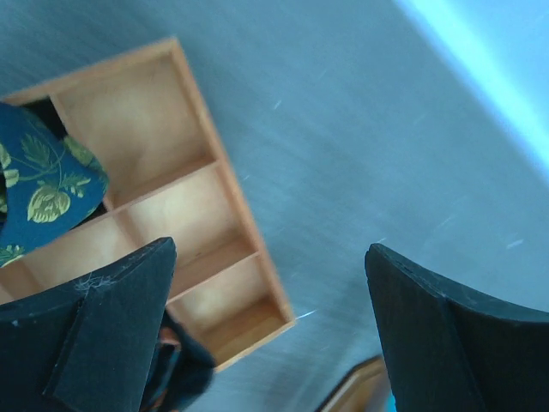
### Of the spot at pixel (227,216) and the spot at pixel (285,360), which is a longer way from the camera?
the spot at pixel (285,360)

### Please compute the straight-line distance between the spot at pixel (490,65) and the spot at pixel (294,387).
44.2 centimeters

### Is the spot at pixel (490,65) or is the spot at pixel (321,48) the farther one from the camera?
the spot at pixel (490,65)

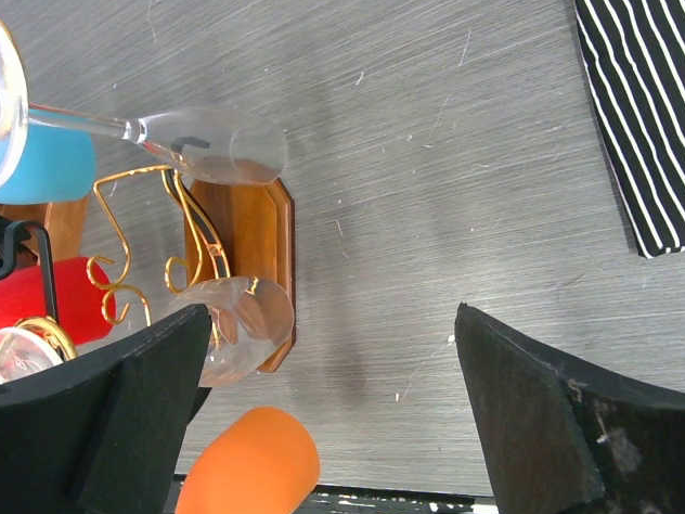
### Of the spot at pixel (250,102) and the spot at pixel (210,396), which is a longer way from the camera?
the spot at pixel (210,396)

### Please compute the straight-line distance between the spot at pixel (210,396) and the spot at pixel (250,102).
33.7 centimeters

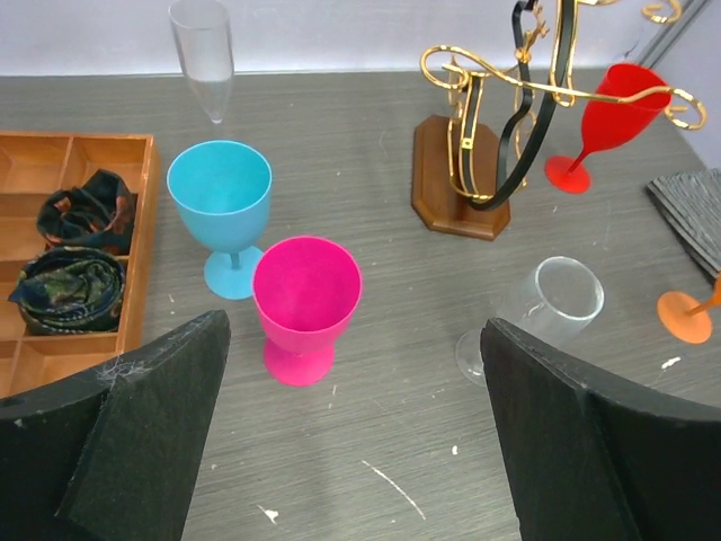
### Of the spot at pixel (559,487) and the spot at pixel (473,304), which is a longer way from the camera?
the spot at pixel (473,304)

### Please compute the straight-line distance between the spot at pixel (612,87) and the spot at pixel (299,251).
46.2 centimeters

